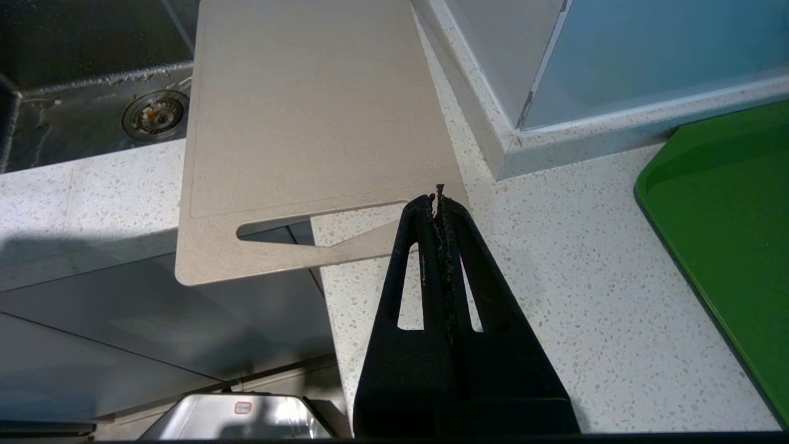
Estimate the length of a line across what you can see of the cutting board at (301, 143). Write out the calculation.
Real size ≈ 25.3 cm
Edge pixels: (186, 143), (450, 143)
Apparent size = 450 - 186 = 264 px
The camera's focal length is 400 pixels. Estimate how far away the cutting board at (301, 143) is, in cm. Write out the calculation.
Depth = focal length × real size / apparent size = 400 × 25.3 / 264 = 38.3 cm
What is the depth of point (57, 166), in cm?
37.9
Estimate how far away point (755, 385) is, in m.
0.278
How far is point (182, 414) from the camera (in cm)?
85.5
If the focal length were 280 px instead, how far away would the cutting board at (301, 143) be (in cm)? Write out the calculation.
Depth = focal length × real size / apparent size = 280 × 25.3 / 264 = 26.8 cm
